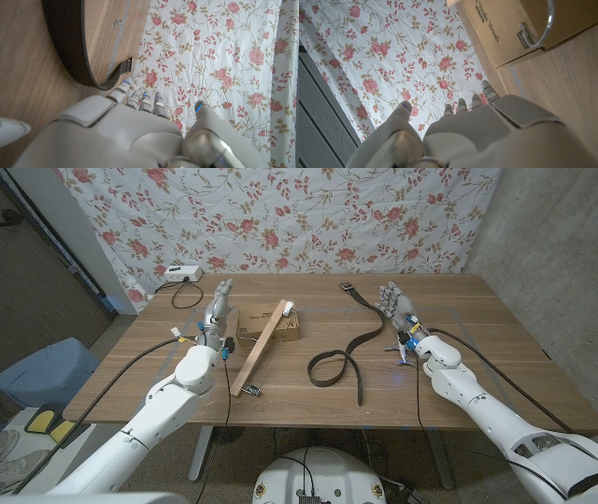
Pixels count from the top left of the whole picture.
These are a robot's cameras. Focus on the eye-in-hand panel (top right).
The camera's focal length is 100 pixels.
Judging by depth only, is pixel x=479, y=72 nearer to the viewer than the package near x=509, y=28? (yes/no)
No
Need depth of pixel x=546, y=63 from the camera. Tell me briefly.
18.6 centimeters or so.
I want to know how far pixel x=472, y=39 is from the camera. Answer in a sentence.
Its depth is about 50.9 centimeters.
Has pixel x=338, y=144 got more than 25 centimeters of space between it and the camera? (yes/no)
Yes
